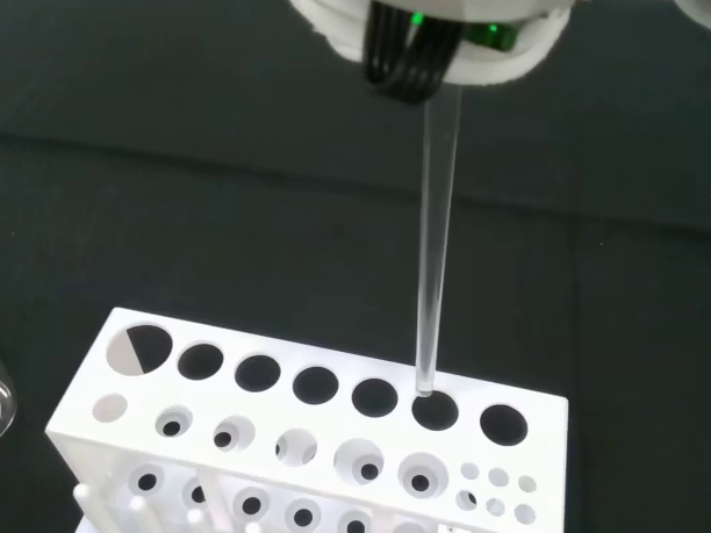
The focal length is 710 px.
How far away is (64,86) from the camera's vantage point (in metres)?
0.613

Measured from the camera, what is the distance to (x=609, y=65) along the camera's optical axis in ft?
2.143

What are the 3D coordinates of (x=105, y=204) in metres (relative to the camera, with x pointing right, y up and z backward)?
(-0.184, 0.045, -0.526)

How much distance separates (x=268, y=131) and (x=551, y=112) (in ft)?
0.791

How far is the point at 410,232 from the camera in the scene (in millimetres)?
516

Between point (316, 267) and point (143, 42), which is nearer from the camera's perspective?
point (316, 267)

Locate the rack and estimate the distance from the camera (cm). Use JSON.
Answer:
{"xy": [163, 445], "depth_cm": 31.8}

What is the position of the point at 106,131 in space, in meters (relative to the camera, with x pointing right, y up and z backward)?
(-0.200, 0.109, -0.578)

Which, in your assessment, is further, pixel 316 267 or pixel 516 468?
pixel 316 267

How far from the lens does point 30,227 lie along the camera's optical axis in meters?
0.512

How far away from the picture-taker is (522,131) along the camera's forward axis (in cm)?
59.1

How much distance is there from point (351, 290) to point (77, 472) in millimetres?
203

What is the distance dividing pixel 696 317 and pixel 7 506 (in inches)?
17.02

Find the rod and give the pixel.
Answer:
(435, 257)

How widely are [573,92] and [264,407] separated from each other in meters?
0.437

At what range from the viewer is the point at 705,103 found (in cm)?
62.0

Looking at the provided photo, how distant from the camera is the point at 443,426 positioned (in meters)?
0.341

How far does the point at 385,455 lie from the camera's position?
0.315 m

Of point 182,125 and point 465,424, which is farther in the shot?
point 182,125
